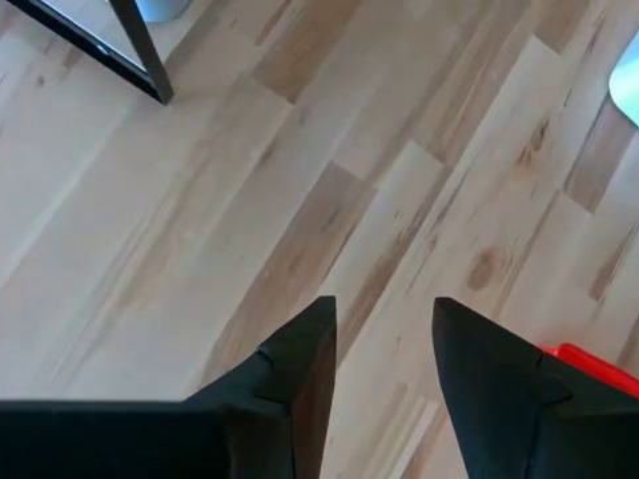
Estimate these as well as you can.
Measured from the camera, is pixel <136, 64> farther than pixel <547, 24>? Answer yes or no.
no
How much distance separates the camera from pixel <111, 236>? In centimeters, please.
30.3
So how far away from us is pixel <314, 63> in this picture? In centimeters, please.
32.8
